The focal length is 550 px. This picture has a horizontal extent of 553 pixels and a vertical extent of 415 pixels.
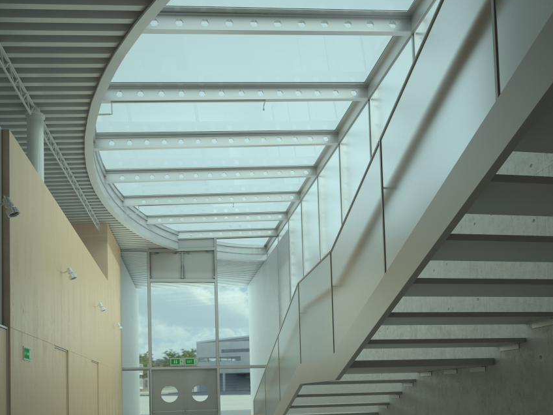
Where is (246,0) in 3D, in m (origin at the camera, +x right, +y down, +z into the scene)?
(-0.36, -2.33, 7.48)

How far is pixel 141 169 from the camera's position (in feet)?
39.9

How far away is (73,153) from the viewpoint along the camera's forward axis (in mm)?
9953

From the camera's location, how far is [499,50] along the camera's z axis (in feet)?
9.14

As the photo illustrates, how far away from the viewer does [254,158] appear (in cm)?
1217

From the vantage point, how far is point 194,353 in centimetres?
1606

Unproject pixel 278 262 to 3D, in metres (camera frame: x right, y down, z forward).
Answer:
(0.05, 1.67, 17.31)

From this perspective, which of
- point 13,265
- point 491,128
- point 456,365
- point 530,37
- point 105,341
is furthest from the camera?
point 105,341

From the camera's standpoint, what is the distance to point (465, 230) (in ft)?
19.7

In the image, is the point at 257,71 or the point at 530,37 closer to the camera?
the point at 530,37

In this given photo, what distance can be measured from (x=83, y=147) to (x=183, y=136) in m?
1.85

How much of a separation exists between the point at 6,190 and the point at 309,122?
599 cm

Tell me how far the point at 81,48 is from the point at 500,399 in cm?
606

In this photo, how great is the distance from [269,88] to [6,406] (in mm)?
6119

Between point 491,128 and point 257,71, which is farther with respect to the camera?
point 257,71

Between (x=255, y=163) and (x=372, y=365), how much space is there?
7946 millimetres

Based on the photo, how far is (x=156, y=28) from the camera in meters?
7.41

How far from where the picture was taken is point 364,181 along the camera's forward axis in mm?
4582

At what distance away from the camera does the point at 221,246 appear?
56.7 ft

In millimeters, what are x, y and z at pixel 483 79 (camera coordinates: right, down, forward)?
(984, -578, 2901)

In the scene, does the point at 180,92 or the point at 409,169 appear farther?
the point at 180,92

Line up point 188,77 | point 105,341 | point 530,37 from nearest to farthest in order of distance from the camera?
1. point 530,37
2. point 188,77
3. point 105,341

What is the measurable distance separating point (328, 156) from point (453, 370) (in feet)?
21.9
